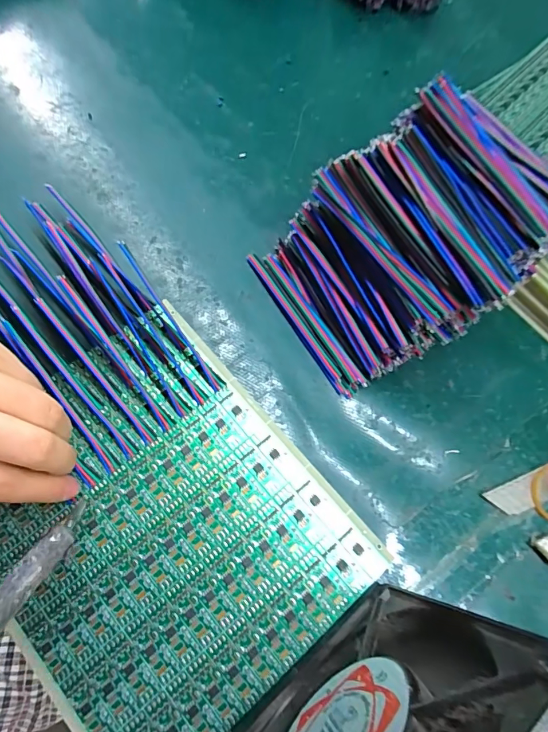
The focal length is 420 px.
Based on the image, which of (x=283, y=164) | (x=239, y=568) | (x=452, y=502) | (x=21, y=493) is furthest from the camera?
(x=283, y=164)

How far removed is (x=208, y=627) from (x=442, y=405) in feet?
0.58

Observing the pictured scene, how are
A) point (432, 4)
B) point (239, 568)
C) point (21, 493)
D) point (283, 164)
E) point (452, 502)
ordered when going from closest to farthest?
point (21, 493) → point (239, 568) → point (452, 502) → point (283, 164) → point (432, 4)

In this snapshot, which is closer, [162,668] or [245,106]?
[162,668]

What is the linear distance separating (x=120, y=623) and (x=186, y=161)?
28.9cm

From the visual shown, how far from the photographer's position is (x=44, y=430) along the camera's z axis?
0.552 ft

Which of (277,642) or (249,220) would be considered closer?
(277,642)

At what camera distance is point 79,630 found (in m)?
0.18

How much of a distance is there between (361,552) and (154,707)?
0.400 ft

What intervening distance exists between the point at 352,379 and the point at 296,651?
0.14 m

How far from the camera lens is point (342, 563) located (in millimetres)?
205

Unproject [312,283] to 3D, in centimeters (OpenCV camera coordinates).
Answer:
(2.2, -4.7, 26.1)

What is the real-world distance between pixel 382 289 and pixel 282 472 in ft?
0.37

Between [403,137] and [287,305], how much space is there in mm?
103

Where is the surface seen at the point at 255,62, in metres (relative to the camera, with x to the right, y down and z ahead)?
(-0.016, -0.225, 0.343)

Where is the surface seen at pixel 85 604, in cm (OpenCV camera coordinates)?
(-9.2, 11.7, 18.4)

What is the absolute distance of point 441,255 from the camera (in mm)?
218

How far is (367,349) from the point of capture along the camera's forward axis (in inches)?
9.53

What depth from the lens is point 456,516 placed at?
0.23 metres

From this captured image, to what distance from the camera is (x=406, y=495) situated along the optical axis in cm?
22.7

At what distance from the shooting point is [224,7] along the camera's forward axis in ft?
1.20

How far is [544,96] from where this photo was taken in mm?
316

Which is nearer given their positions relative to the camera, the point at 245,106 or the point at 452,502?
the point at 452,502
